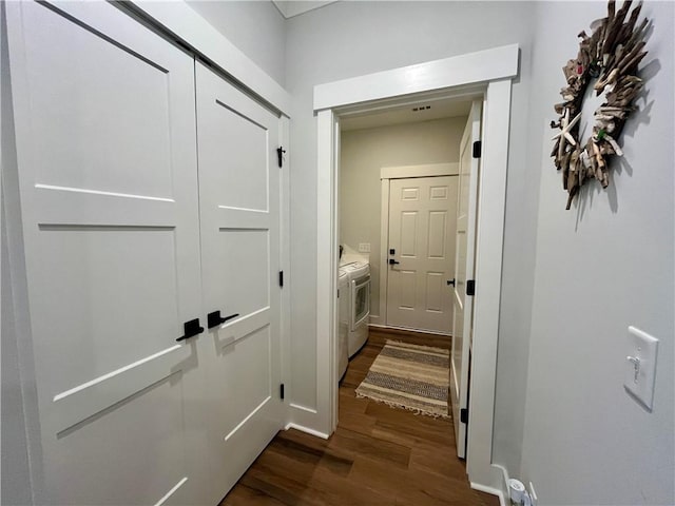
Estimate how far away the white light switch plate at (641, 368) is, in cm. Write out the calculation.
Edge pixels: (644, 330), (639, 403)
Actual size ≈ 13.7 cm
Size in pixels = √((644 − 639)² + (403 − 330)²) = 73 px
Focal length ≈ 260 px
Depth = focal length × actual size ÷ size in pixels = 260 × 13.7 ÷ 73 = 48.8 cm
